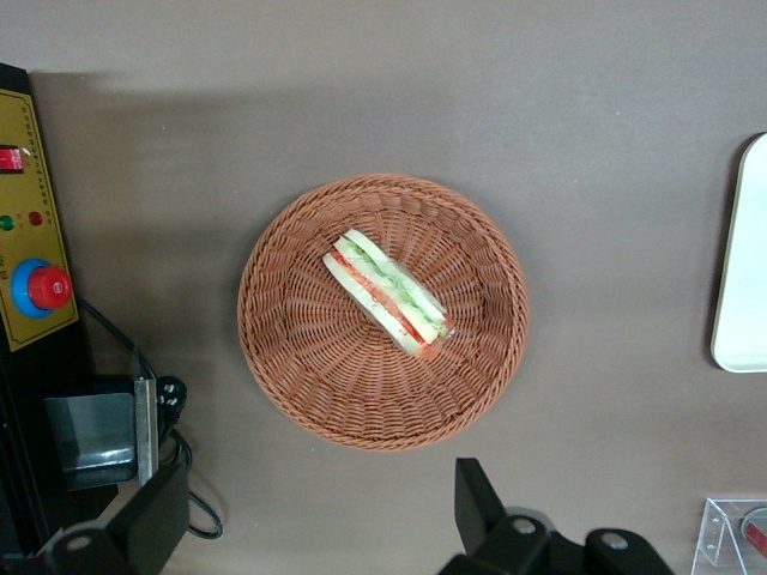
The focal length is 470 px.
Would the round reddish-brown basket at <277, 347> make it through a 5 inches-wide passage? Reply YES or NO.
NO
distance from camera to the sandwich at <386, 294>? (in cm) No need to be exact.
about 42 centimeters
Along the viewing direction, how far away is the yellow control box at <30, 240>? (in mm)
about 441 millimeters
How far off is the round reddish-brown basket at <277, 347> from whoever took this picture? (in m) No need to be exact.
about 0.50 meters
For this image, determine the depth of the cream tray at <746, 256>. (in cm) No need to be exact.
about 50 centimeters
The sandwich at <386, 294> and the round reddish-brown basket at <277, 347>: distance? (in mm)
about 157 millimeters
